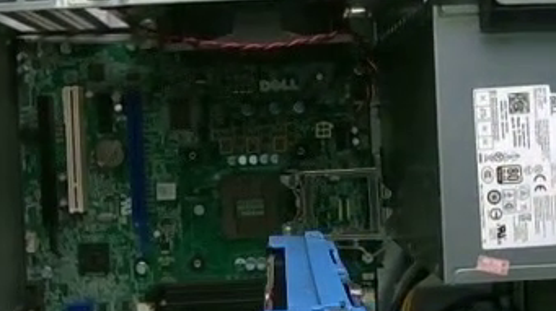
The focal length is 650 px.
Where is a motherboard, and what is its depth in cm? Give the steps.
Position in the image: (172, 155)
Opposite edges: (25, 212), (384, 207)
Span in pixels = sqrt((384 - 25)**2 + (212 - 207)**2) = 359 px
Actual span ~ 24.6 cm
Depth = focal length * actual span / span in pixels = 650 * 24.6 / 359 = 44.5 cm
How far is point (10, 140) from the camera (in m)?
0.426
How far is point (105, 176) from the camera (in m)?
0.446
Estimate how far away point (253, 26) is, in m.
0.304
